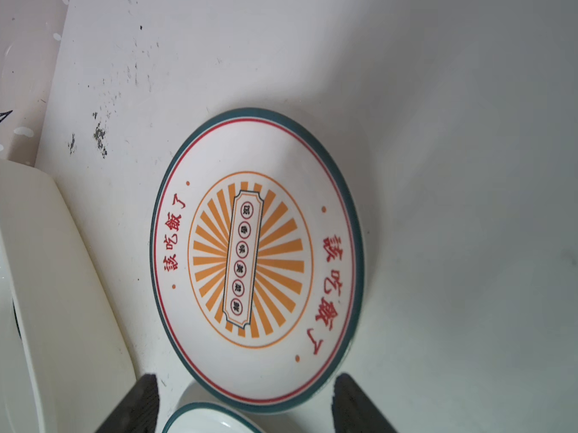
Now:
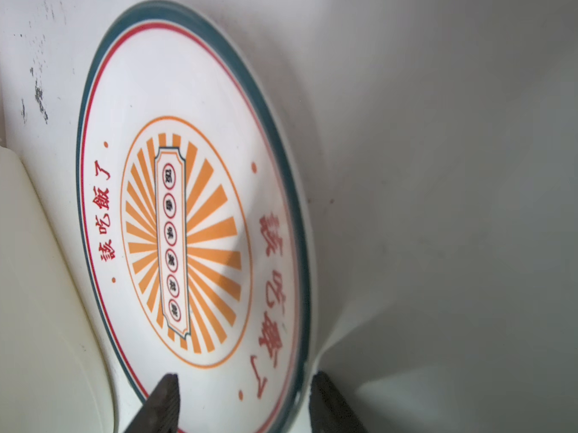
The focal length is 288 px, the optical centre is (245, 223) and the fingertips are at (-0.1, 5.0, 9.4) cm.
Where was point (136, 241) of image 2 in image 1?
[203, 255]
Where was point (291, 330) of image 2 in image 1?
[346, 303]
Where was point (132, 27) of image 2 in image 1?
[243, 117]
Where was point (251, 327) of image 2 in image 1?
[309, 309]
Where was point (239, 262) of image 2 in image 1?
[302, 268]
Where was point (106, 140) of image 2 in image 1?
[189, 180]
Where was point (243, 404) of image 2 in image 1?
[299, 364]
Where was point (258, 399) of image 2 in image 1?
[314, 355]
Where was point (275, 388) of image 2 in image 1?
[330, 343]
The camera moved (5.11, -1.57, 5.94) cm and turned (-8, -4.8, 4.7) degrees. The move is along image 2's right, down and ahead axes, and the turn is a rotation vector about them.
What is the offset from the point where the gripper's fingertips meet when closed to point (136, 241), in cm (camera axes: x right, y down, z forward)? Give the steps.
Match in image 1: (203, 255)
Lens distortion: small
With the camera's turn undone = (203, 255) rotated by (8, 4.8, -4.7) degrees = (229, 217)
Shift in x = 229 - 136 = 93 px
Pixels from centre = 229 - 245 = -16 px
Depth = (focal length · move right - pixels from centre · move ahead) / shift = (288 · 5.11 - (-16) · 5.94) / 93 = (1471.68 - (-95.04)) / 93 = 1566.72 / 93 = 16.8 cm
Right of the camera = (x - centre x) · depth / focal length = (136 - 245) · 16.8 / 288 = -6.4 cm
Down from the camera = (y - centre y) · depth / focal length = (241 - 223) · 16.8 / 288 = 1.1 cm
From the fingertips = (right, down, depth) - fingertips = (-6.4, 1.1, 16.8) - (-0.1, 5.0, 9.4) = (-6.3, -3.9, 7.4) cm
Is that point where the fingertips would close? no
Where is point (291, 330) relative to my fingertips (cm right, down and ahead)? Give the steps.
Match in image 1: (346, 303)
Lens distortion: small
With the camera's turn undone = (346, 303) rotated by (8, 4.8, -4.7) degrees = (376, 254)
Shift in x = 376 - 291 = 85 px
Pixels from centre = 376 - 245 = 131 px
Depth = (focal length · move right - pixels from centre · move ahead) / shift = (288 · 5.11 - 131 · 5.94) / 85 = (1471.68 - 778.14) / 85 = 693.54 / 85 = 8.2 cm
Right of the camera ≈ 1.3 cm
Down from the camera ≈ 2.8 cm
From the fingertips = (right, down, depth) - fingertips = (1.3, 2.8, 8.2) - (-0.1, 5.0, 9.4) = (1.4, -2.2, -1.2) cm
Is that point where the fingertips would close? no
